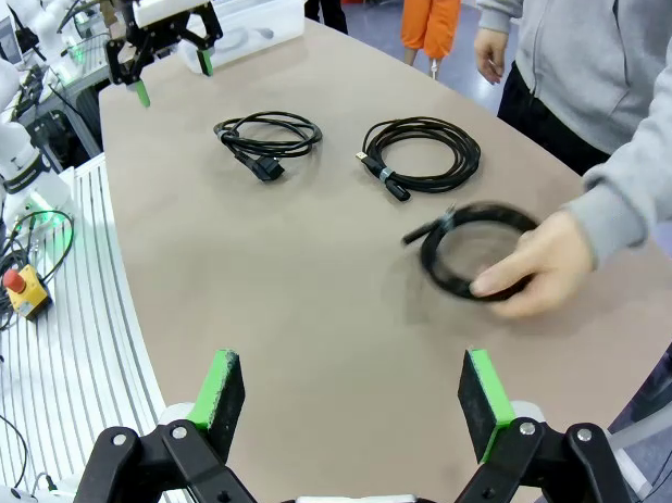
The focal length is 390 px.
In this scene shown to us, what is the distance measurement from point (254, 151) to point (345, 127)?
157 millimetres

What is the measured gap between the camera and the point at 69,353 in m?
0.561

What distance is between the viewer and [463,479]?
0.915 feet

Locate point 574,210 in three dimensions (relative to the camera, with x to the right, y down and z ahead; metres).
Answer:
(0.209, -0.038, 0.298)

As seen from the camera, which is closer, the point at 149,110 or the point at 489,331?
the point at 489,331

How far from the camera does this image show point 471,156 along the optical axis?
0.500 meters

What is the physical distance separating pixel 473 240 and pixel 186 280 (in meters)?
0.339

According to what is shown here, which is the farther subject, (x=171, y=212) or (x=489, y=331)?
(x=171, y=212)

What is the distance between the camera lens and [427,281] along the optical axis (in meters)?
0.404

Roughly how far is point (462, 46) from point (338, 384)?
311.5 centimetres

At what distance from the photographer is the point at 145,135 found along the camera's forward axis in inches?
26.31

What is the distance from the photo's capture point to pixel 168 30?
0.382 metres

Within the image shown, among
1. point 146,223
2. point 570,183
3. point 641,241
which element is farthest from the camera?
point 146,223

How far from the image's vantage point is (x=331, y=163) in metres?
0.538

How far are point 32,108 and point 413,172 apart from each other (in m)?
1.940

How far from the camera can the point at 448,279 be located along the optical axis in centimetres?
37.7

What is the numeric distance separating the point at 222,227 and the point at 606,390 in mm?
481

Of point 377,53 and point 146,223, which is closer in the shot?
point 146,223

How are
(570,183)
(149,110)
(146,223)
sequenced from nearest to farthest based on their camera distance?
(570,183)
(146,223)
(149,110)

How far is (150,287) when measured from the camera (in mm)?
442

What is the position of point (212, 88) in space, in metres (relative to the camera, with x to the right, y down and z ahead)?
(-0.257, -0.342, 0.742)

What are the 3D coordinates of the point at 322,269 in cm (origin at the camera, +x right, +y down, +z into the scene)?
(-1.5, 2.0, 42.9)

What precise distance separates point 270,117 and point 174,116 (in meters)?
0.214
